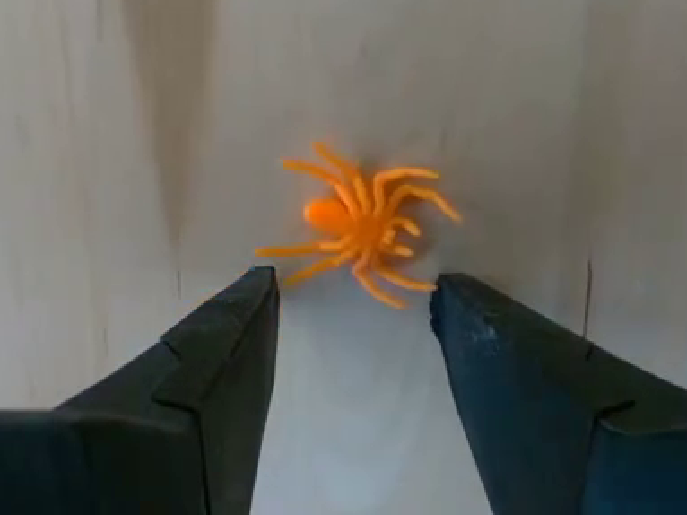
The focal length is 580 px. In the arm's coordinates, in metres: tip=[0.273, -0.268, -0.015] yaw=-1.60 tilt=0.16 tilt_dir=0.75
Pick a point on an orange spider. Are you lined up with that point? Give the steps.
Orange spider: pixel (357, 218)
Spot straight below the gripper: (369, 298)
Offset right in the picture ≈ -0.002 m
Offset up in the picture ≈ 0.018 m
Picture right, in the arm's axes = (cos(yaw), sin(yaw)) = (cos(-1.60), sin(-1.60)) = (-0.029, -1.000)
Picture up, in the arm's axes = (-sin(yaw), cos(yaw)) = (1.000, -0.029)
Move = offset right × picture right + offset up × picture up = -0.002 × (-0.029, -1.000) + 0.018 × (1.000, -0.029) = (0.018, 0.001) m
Goal = tip + move = (0.273, -0.268) + (0.018, 0.001) = (0.291, -0.267) m
Distance to move = √(0.018² + 0.001²) = 0.018 m
Lined up (within 0.02 m)? 0.018 < 0.02, so yes
